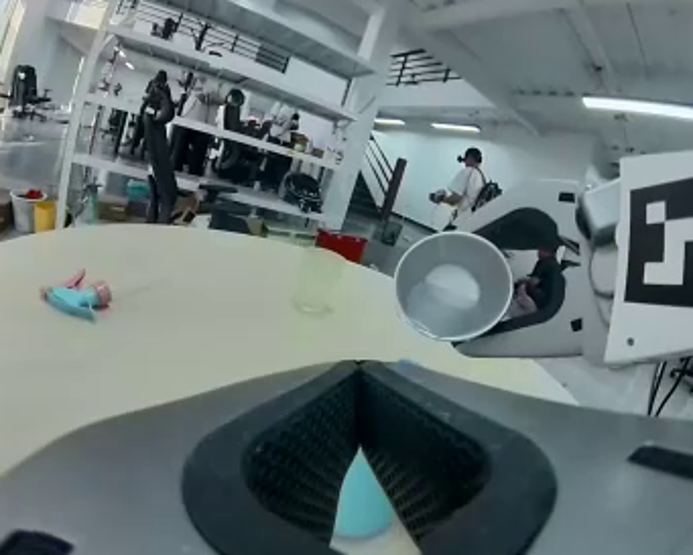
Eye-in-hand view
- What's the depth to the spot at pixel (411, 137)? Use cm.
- 515.4 centimeters or so.
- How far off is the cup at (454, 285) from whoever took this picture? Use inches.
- About 8.4 inches from the camera.
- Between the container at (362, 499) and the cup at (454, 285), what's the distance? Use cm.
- About 18.8 centimeters, straight-line.
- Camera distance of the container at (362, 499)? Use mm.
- Close to 234 millimeters.
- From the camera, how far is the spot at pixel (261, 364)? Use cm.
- Roughly 36.7 centimeters.
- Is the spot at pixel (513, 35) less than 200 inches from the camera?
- Yes
